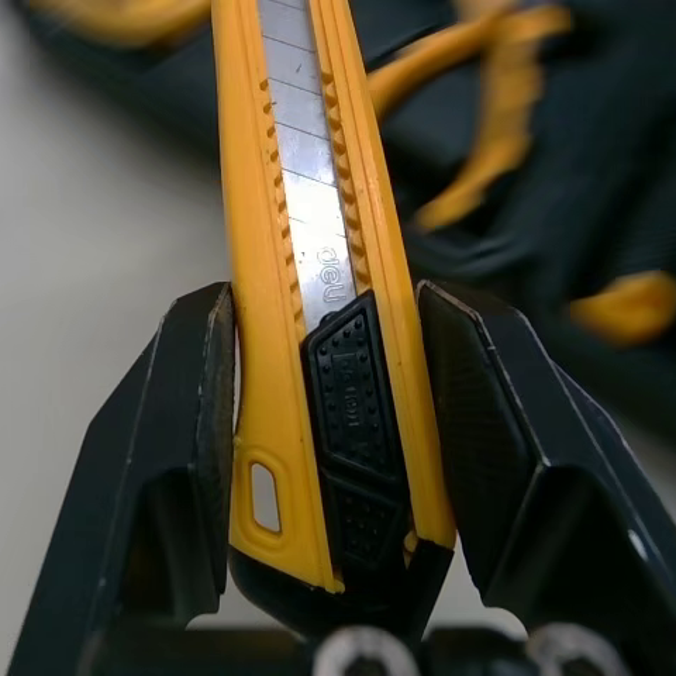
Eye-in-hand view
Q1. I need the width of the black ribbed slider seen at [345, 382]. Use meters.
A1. 0.013

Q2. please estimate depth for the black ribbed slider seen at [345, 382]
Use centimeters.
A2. 9.1

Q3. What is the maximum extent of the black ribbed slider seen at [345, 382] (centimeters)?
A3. 4.2

